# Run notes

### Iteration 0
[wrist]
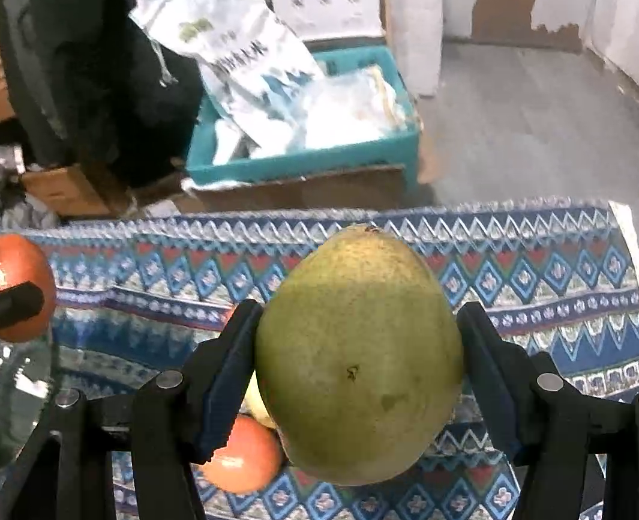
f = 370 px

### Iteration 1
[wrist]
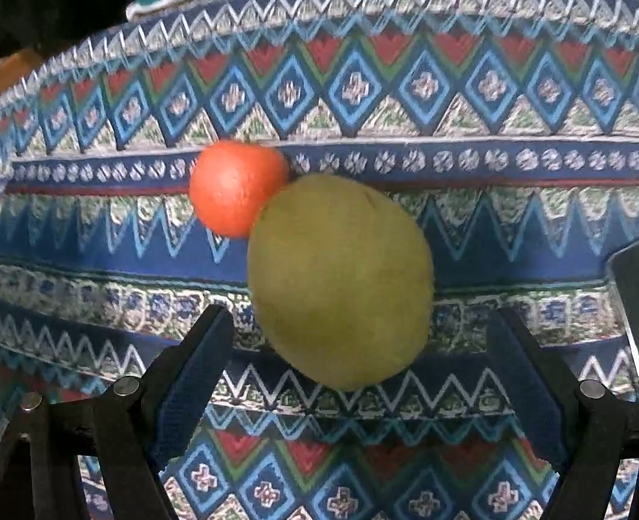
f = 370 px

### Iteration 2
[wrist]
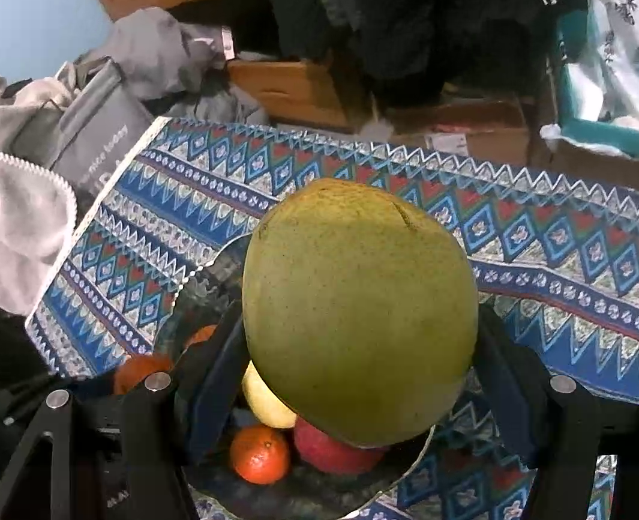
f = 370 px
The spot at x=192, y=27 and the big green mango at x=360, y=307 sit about 101.8 cm from each other.
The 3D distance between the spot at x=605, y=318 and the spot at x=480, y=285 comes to 11.0 cm.
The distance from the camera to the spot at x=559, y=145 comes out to 37.9 cm.
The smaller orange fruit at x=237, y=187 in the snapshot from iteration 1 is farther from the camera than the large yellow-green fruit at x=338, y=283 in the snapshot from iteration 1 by 3.6 cm.
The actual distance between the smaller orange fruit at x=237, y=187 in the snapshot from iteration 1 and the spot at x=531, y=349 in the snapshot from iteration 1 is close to 12.1 cm.
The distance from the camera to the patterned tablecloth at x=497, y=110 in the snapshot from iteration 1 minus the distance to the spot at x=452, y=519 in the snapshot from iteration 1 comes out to 3.3 cm.
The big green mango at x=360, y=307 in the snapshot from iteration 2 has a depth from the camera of 8.1 cm.
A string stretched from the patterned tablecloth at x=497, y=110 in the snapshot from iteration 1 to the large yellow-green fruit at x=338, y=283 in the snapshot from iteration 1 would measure 13.2 cm.
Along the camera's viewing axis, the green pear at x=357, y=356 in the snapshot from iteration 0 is 8.8 cm out.
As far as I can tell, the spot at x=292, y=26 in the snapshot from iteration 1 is 18.0 cm from the camera.
